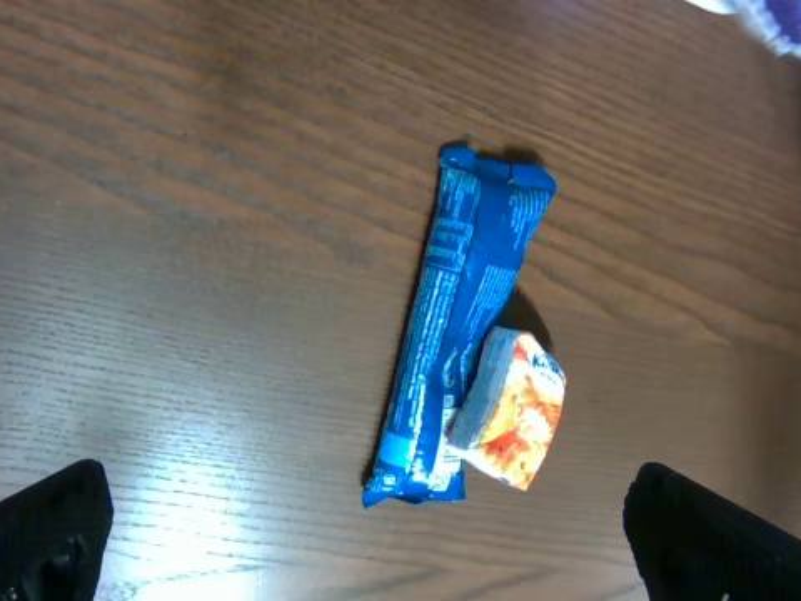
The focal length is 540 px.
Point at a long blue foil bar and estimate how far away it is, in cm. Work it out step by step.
Pixel: (496, 192)
Edge pixels: (422, 502), (500, 160)
Span in the image = √((500 − 422)² + (502 − 160)²) = 351 px
Real span ≈ 18.7 cm
Depth = focal length × real span ÷ span in the image = 540 × 18.7 ÷ 351 = 28.8 cm
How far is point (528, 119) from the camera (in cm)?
29.2
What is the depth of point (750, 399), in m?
0.386
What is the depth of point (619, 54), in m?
0.298
